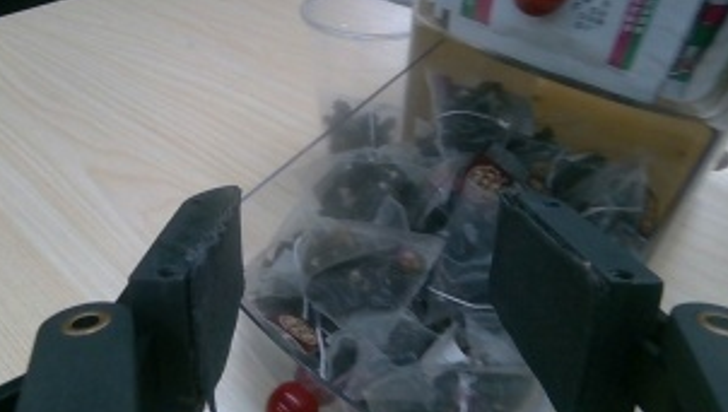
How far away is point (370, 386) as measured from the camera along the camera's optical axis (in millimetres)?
156

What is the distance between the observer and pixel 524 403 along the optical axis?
149 mm

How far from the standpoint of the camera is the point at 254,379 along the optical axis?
21.2 centimetres

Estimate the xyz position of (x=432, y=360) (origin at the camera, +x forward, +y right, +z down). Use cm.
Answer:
(16.2, 2.0, 4.6)

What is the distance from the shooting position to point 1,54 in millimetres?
408

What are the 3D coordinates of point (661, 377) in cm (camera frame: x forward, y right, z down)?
(7.2, 3.8, 2.2)

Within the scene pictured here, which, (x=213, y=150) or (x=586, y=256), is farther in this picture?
(x=213, y=150)

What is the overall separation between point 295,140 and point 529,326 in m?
0.265

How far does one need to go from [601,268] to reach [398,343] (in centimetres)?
10.5

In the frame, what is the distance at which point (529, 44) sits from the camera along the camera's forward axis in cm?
19.0

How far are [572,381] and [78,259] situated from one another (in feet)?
0.798

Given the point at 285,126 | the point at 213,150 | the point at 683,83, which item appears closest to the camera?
the point at 683,83

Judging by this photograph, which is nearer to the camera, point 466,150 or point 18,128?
point 466,150

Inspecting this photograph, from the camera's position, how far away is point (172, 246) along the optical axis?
0.077 m

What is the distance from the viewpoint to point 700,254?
0.932ft

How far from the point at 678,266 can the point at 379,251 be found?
17.1 cm

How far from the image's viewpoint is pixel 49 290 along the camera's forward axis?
0.773 feet

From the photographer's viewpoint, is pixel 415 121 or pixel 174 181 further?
pixel 174 181

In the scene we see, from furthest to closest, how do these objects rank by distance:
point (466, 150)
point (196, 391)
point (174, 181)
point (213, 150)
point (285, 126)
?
point (285, 126) → point (213, 150) → point (174, 181) → point (466, 150) → point (196, 391)

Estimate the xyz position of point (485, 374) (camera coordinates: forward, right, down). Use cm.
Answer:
(15.5, 3.4, 4.8)

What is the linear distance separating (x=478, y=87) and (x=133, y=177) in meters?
0.201

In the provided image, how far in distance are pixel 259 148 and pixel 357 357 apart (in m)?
0.193

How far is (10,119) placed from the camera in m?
0.338
